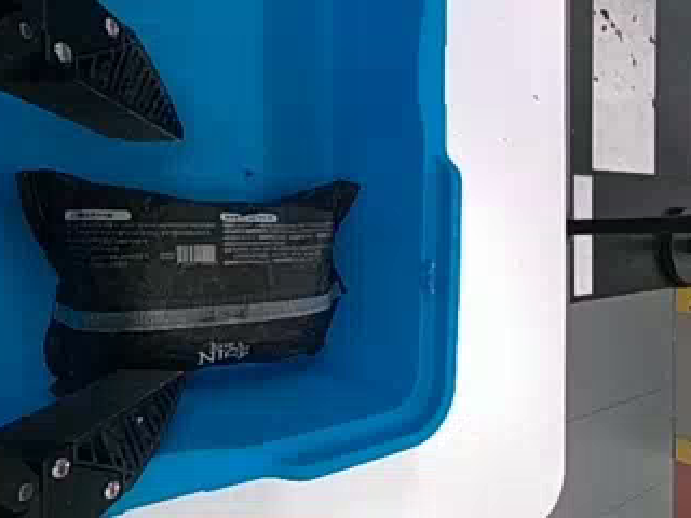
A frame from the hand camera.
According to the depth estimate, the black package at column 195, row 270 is 0.182 m from the camera.
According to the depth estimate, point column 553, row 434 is 0.353 m from the camera.
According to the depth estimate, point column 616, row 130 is 1.675 m from the camera.
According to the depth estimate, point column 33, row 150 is 0.182 m from the camera.
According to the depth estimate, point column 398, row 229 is 0.213 m from the camera.
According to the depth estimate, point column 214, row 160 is 0.219 m from the camera.
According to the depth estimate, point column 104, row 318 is 0.171 m from the camera.
